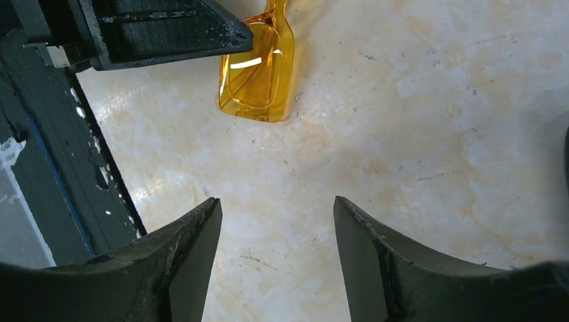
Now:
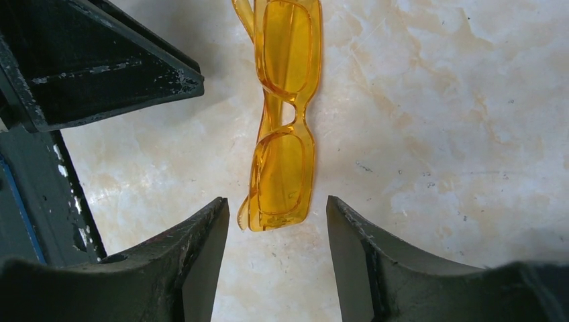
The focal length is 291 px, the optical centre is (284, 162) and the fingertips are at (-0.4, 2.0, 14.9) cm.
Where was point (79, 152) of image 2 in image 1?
[94, 91]
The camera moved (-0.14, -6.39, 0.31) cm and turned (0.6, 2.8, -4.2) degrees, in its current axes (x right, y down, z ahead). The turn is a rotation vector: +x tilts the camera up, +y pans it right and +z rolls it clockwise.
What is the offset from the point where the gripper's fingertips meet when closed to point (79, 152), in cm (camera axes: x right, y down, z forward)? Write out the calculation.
Same point in image 1: (94, 91)
Lens distortion: small
Without the rotation = (94, 91) rotated by (-0.6, -2.8, 4.2) degrees = (79, 77)
Shift in y = 77 - 152 = -75 px
Pixels from centre = 77 - 162 = -85 px
Depth = (focal length * move down - pixels from centre * move ahead) / shift = (291 * (-6.39) - (-85) * 0.31) / (-75) = (-1859.49 - (-26.35)) / (-75) = -1833.14 / (-75) = 24.4 cm
Right of the camera: about -17.4 cm
Down from the camera: about -0.9 cm
Offset = (right, down, depth) - fingertips = (-17.4, -0.9, 24.4) - (-0.4, 2.0, 14.9) = (-17.0, -2.9, 9.5) cm
Would the fingertips close on that exact spot? no
